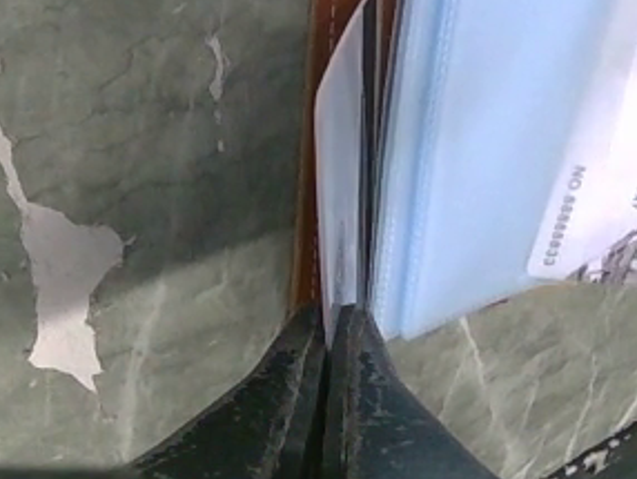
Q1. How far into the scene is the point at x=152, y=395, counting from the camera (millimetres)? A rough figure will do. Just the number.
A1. 171

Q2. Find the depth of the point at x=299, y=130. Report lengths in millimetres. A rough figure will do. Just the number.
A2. 159

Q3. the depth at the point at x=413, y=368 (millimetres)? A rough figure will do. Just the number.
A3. 205

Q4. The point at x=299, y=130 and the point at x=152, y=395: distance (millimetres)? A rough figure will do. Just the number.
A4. 59

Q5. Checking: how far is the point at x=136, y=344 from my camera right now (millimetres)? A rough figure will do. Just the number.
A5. 164

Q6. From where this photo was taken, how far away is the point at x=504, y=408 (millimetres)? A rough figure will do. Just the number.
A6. 231

